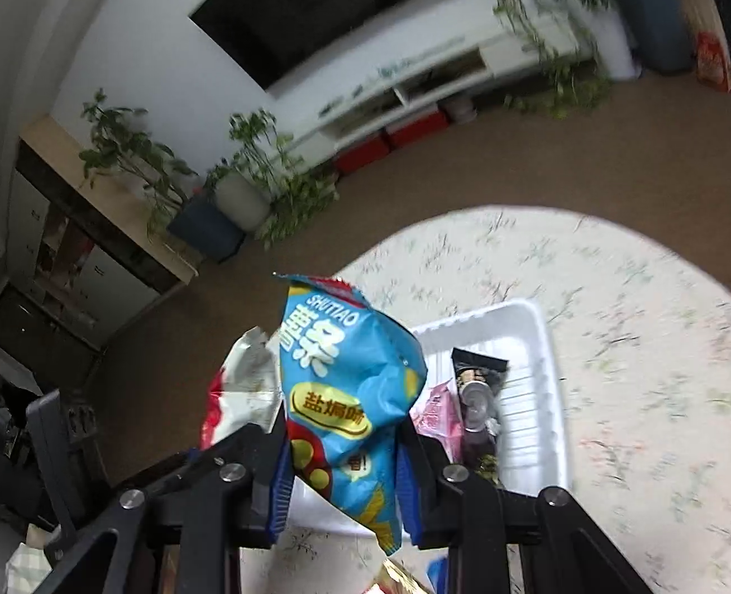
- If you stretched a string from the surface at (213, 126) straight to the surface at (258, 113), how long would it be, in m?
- My estimate is 0.425 meters.
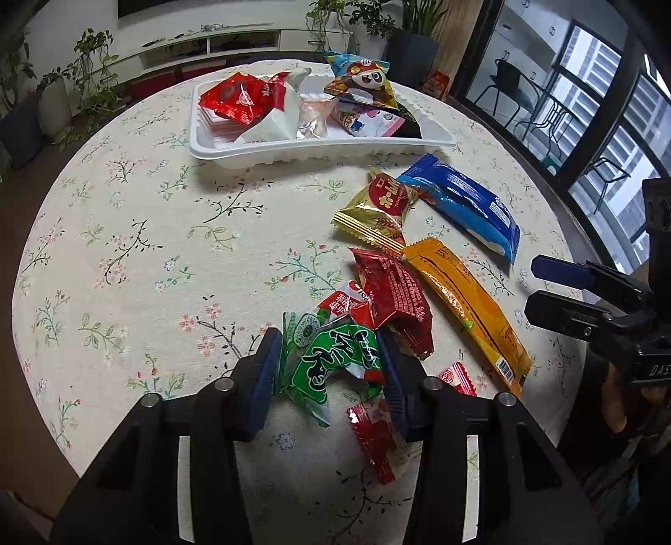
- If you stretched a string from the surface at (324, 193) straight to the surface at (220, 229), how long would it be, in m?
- My estimate is 0.084 meters.
